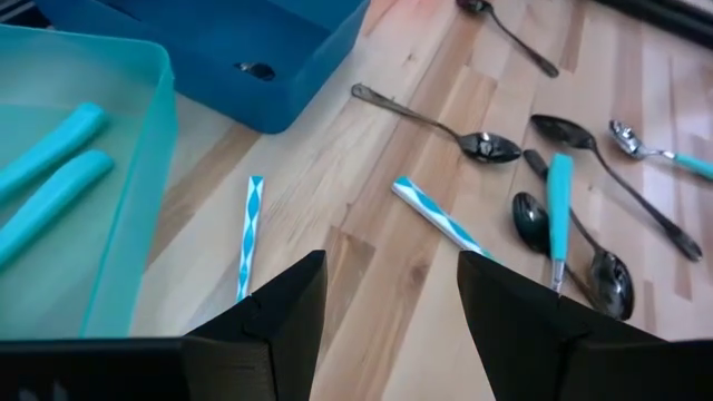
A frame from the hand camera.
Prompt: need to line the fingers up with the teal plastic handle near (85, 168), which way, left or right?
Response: Left.

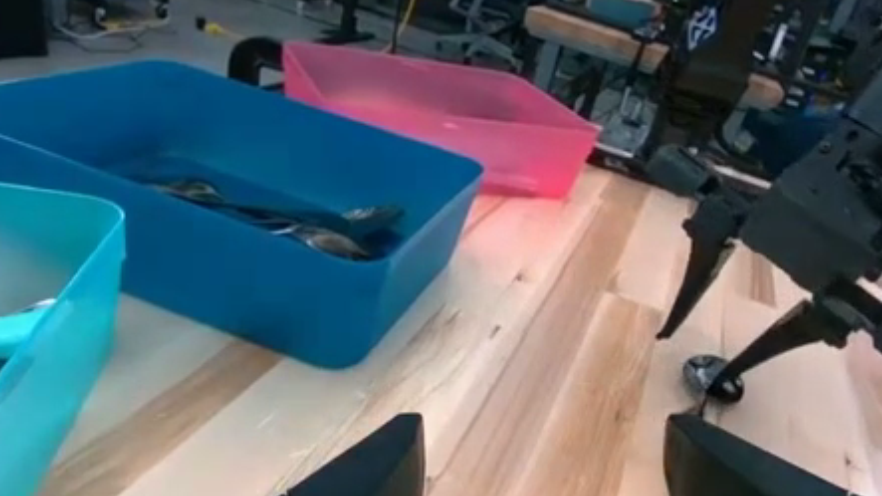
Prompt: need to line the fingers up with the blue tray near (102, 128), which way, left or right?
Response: Left.

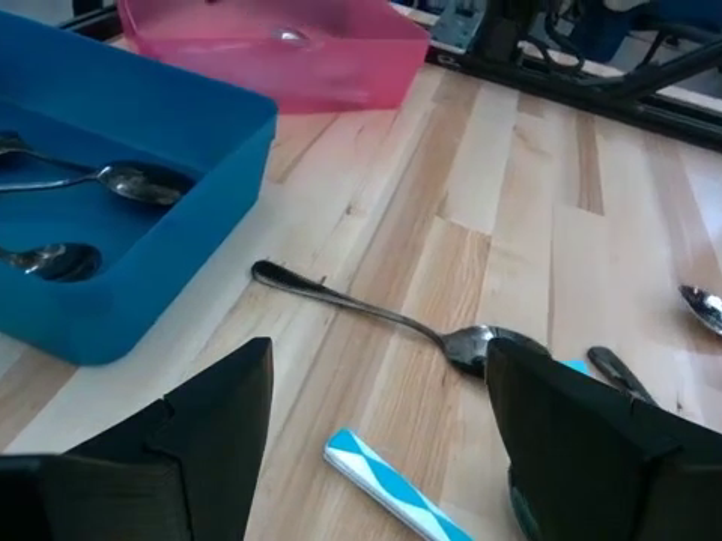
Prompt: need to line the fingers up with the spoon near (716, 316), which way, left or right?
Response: Right.

